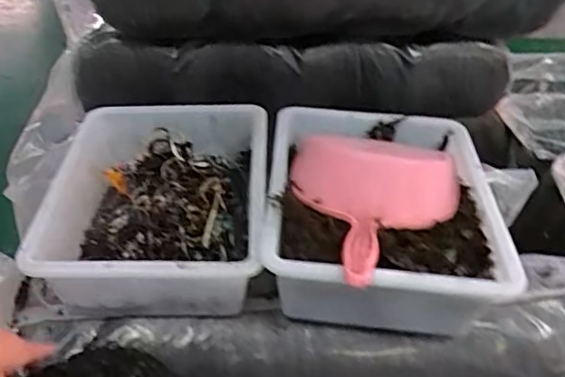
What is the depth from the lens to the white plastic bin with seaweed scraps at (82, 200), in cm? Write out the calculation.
Opposite edges: (15, 254), (259, 254)
Real span across the line of sight ~ 33.6 cm
Span in pixels = 259 - 15 = 244 px
Focal length ~ 560 px
Distance = focal length * real span / span in pixels = 560 * 33.6 / 244 = 77.1 cm
